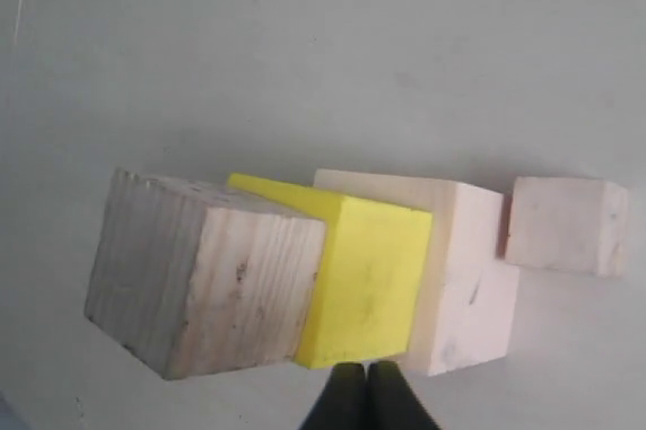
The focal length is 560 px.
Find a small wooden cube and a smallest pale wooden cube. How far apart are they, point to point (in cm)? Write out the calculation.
Small wooden cube: pixel (207, 268), depth ≈ 15.1 cm
Smallest pale wooden cube: pixel (568, 222), depth ≈ 23.2 cm
Difference in the image plane ≈ 12.9 cm
Depth difference = 23.2 − 15.1 = 8.1 cm
Distance = √(difference in the image plane² + depth difference²) = √(12.9² + 8.1²) = 15.2 cm
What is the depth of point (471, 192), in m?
0.229
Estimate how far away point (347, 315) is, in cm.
19.5
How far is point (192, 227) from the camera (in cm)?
14.7
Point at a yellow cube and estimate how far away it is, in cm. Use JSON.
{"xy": [359, 318], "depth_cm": 20.0}
